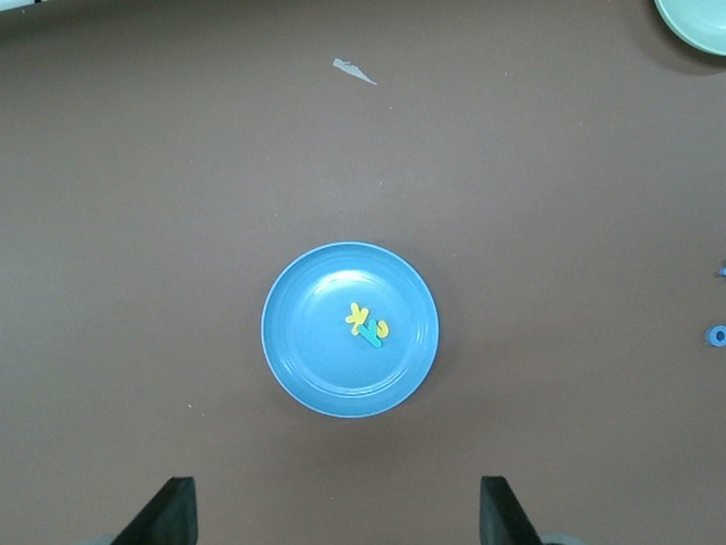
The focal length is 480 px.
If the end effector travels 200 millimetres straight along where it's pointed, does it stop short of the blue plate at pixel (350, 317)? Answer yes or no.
Yes

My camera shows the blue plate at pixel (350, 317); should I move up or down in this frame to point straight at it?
Up

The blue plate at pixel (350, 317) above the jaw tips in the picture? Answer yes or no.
Yes

